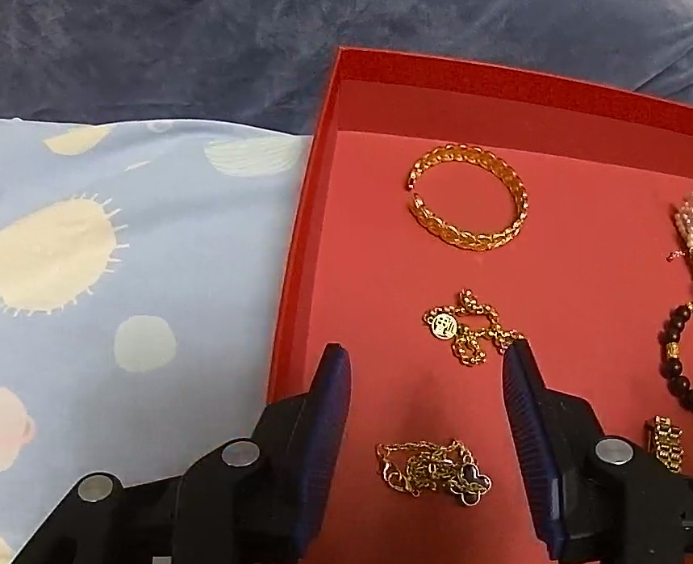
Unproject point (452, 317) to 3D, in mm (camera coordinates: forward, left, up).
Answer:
(191, -41, -14)

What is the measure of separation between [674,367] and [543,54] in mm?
514

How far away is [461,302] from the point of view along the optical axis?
0.634 ft

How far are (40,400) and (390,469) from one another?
12.8 centimetres

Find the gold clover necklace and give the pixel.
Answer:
[432,472]

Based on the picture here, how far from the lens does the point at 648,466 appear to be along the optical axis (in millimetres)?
69

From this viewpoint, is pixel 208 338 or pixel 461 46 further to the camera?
pixel 461 46

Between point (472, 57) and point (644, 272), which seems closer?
point (644, 272)

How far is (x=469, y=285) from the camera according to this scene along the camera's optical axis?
0.200m

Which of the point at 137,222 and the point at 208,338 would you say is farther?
the point at 137,222

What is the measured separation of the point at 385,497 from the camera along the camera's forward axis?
15.2 cm

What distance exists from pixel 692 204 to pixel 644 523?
219 millimetres

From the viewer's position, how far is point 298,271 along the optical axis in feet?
0.504

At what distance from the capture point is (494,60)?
0.568 m

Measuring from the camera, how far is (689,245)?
0.209 meters

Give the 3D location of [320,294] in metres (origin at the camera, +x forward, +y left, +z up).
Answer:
(0.194, 0.010, -0.005)

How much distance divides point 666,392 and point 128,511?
0.193 meters

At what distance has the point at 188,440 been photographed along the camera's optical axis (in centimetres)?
15.7
